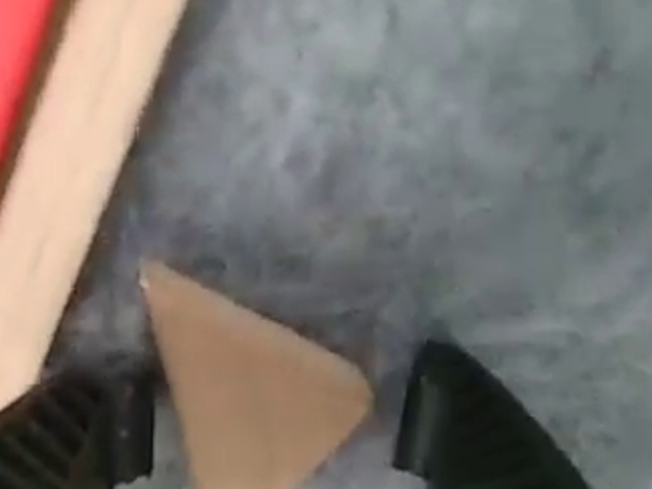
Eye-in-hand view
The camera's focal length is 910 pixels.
What's the length of the vector from the point at (367, 13) to the small tan wooden triangle located at (254, 415), in millimetres? 51
what is distance of the small tan wooden triangle located at (254, 415) to the camera
(Unit: millimetres) 116
Which object, the point at (590, 47) or the point at (608, 399), has more distance to the camera? point at (608, 399)
Tell me if the point at (331, 435) is beyond 200 mm from the camera. no
does the point at (534, 453) sit further than 50 mm away from the lens yes
depth from camera for the point at (367, 13)
(Unit: millimetres) 102
Does the point at (312, 224) lie beyond 270 mm of the camera? no
Work out how far the point at (230, 485) is from the camera's viewpoint. (Unit: millimetres) 120
